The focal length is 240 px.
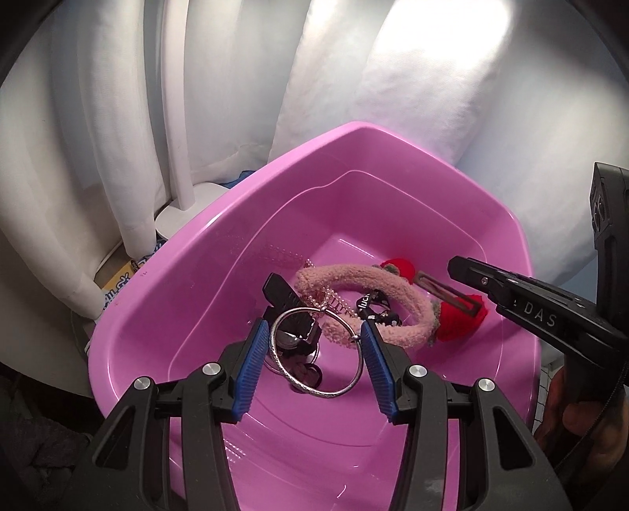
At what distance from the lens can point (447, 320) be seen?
22.1 centimetres

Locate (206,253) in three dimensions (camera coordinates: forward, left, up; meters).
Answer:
(0.130, 0.062, 0.005)

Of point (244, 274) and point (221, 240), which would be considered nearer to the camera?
point (221, 240)

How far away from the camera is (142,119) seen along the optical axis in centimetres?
18.4

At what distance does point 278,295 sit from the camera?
17.6 cm

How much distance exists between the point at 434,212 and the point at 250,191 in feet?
0.810

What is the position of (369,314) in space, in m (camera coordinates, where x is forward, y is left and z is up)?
(0.293, -0.069, -0.065)

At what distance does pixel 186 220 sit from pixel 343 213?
0.243 metres

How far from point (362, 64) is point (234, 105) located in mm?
193

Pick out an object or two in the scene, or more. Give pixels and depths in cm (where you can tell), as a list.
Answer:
- pink basin [220, 252]: 14.3 cm
- silver bangle [315, 354]

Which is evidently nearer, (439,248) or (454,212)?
(454,212)

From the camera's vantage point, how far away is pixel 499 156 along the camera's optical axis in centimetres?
23.5

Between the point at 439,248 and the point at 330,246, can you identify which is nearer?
the point at 439,248

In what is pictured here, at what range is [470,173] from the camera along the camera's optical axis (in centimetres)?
27.8

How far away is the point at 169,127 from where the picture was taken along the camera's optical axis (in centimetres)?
22.4

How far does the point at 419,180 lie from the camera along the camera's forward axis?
0.272 metres

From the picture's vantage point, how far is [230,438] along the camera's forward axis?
199 millimetres

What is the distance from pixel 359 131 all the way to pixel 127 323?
278 millimetres
